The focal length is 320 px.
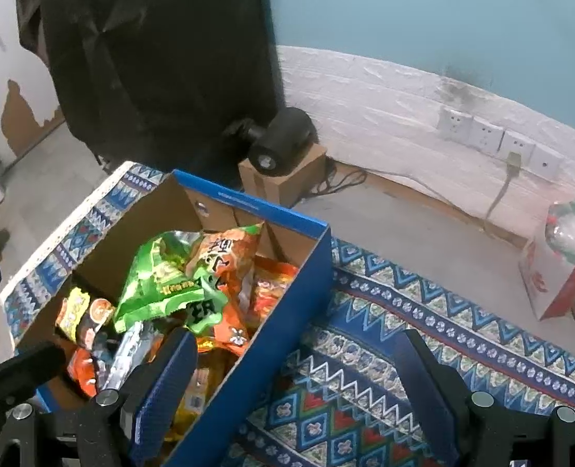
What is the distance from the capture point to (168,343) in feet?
0.330

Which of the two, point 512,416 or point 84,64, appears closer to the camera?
point 512,416

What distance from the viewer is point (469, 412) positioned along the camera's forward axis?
63 mm

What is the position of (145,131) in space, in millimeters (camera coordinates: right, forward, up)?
(-332, 672, 242)

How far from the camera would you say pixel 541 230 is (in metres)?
0.556

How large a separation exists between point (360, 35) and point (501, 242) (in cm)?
70.0

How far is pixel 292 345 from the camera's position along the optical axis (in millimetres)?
323

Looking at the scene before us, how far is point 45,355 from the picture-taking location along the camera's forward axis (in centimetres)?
10.4

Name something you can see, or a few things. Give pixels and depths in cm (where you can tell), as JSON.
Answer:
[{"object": "white bag", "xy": [565, 254], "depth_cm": 48.9}, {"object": "blue patterned tablecloth", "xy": [388, 373]}, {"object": "small carton", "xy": [286, 183], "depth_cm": 92.5}]

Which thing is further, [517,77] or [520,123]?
[520,123]

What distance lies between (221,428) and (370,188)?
88.9 cm

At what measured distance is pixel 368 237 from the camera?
0.886m

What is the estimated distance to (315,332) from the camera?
336 millimetres

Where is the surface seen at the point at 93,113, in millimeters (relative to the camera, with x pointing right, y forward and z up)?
(-498, 673, 314)

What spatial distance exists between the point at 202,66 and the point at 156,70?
131 millimetres

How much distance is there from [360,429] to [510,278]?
71.8 cm

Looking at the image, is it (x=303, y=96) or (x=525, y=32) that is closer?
(x=525, y=32)

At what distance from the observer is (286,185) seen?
93.0 cm
